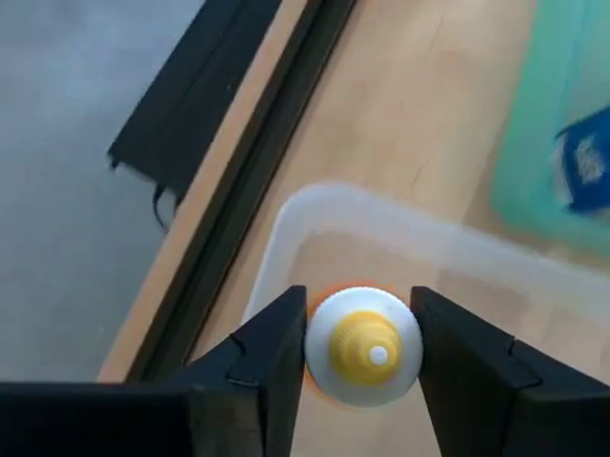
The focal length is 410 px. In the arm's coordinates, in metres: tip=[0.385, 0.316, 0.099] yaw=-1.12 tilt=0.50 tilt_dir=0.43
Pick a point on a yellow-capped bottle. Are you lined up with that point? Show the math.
Yellow-capped bottle: pixel (362, 348)
Going straight down, the gripper lands at: (356, 304)
Error right in the image ≈ -0.001 m
Error up in the image ≈ -0.009 m
Image right, in the arm's axes = (cos(yaw), sin(yaw)) = (cos(-1.12), sin(-1.12)) = (0.436, -0.900)
Image up, in the arm's axes = (-sin(yaw), cos(yaw)) = (0.900, 0.436)
Move = error right × image right + error up × image up = -0.001 × (0.436, -0.900) + (-0.009) × (0.900, 0.436) = (-0.009, -0.003) m
Target = tip + move = (0.385, 0.316) + (-0.009, -0.003) = (0.376, 0.313) m
Distance to move = √((-0.009)² + (-0.003)²) = 0.009 m
Lined up (within 0.02 m)? 0.009 < 0.02, so yes
